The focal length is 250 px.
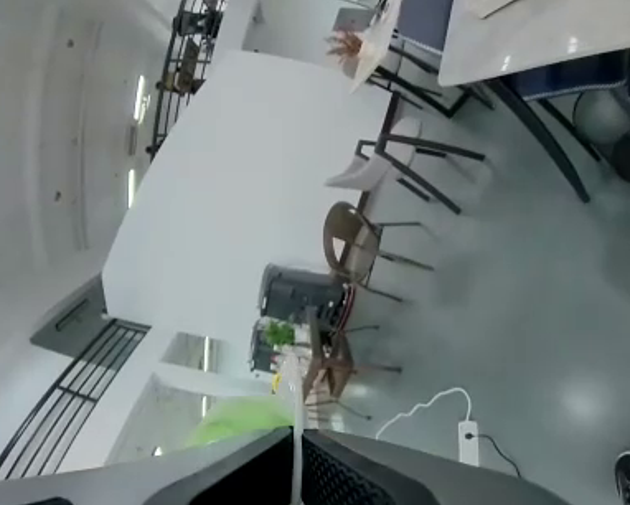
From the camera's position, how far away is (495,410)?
2.528ft

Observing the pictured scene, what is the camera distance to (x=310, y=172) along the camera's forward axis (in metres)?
2.836

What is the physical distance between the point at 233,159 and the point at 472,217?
96.39 inches

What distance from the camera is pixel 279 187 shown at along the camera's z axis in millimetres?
2853

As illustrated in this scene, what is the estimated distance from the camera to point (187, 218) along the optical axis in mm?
2873

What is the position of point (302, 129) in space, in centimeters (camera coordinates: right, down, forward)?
(-12.3, -137.0, 272.7)

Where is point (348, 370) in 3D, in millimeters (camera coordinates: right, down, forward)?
(241, 792, 1552)

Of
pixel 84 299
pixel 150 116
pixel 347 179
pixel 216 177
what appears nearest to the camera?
pixel 347 179

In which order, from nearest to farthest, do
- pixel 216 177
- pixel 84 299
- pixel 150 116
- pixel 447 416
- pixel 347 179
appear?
pixel 447 416 → pixel 347 179 → pixel 216 177 → pixel 84 299 → pixel 150 116

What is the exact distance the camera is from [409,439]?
113.9 centimetres

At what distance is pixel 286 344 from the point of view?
1.546 m

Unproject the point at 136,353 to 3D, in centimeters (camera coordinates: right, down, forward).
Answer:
(-249.2, 130.3, 274.2)

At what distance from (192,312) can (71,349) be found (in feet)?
7.163

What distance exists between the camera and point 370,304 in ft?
7.508

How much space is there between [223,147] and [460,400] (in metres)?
3.108

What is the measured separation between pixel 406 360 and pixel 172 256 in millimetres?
2959

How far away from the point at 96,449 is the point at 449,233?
373.8cm

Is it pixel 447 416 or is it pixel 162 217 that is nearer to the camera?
pixel 447 416

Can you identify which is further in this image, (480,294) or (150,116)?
(150,116)

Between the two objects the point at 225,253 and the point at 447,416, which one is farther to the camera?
the point at 225,253

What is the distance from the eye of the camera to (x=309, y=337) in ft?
5.340

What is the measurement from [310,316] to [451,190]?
1.303 metres

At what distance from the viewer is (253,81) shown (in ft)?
8.481
